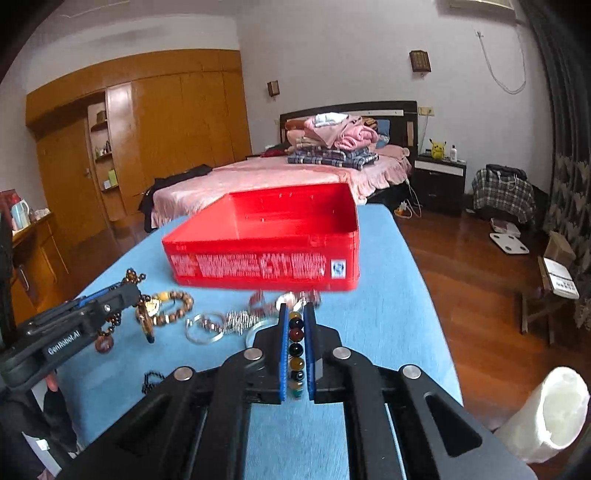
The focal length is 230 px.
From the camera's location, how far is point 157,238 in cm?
46.4

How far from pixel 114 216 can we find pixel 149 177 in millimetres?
795

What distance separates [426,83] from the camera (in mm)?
1493

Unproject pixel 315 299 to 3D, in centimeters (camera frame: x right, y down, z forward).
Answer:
(2.0, 4.7, 22.1)

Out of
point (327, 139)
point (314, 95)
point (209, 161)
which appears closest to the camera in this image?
point (327, 139)

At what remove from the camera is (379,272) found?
265 millimetres

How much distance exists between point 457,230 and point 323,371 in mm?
1809

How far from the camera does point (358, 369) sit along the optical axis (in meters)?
0.066

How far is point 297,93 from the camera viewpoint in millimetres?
2577

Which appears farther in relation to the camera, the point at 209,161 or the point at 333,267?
the point at 209,161

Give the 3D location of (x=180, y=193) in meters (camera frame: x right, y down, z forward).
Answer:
(-0.678, -0.342, 1.179)

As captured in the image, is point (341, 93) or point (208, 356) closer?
point (208, 356)

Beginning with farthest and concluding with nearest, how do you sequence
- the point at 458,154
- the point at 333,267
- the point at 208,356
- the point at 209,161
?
the point at 209,161
the point at 458,154
the point at 333,267
the point at 208,356

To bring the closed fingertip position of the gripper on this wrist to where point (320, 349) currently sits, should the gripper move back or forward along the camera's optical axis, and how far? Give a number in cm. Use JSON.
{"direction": "back", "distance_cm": 4.8}

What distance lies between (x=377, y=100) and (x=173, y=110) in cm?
274.2

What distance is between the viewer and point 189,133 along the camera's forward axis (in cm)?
279.8

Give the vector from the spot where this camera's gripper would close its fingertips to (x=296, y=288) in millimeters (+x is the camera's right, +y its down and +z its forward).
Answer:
(0, 4, 121)

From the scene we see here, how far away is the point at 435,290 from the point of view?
92.1 cm

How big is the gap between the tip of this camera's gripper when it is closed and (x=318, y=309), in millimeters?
100

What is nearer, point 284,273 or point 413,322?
point 413,322

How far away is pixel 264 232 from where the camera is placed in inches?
16.23

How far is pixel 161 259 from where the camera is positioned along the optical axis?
36.4 cm

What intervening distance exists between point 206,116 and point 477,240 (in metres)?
3.757

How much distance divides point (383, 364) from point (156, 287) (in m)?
0.309

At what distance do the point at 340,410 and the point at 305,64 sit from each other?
3352mm

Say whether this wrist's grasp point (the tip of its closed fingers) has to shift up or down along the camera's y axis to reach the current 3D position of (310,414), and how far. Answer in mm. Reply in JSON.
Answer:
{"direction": "down", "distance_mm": 77}

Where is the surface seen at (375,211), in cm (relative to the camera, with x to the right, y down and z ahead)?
(16.9, -8.5, 45.8)
